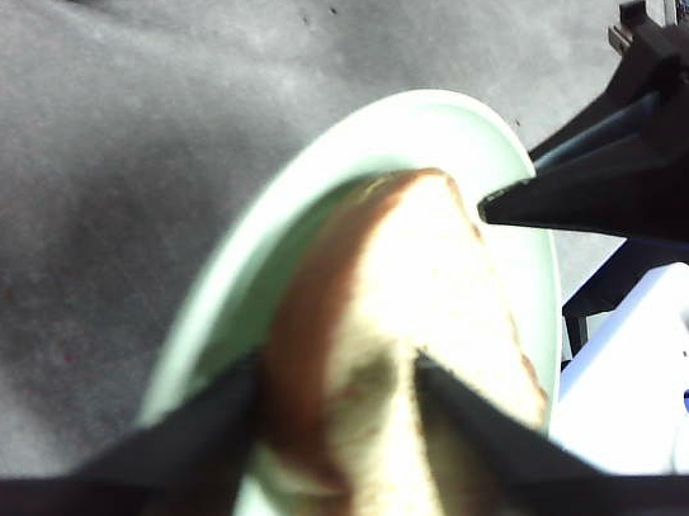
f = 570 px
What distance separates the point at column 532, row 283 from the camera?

About 21.9 centimetres from the camera.

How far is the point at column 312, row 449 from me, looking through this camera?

11.0 centimetres or so.

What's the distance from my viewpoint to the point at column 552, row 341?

Its depth is about 21.7 centimetres.

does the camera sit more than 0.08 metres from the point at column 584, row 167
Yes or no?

Yes.

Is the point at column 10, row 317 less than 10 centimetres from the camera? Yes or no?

No.

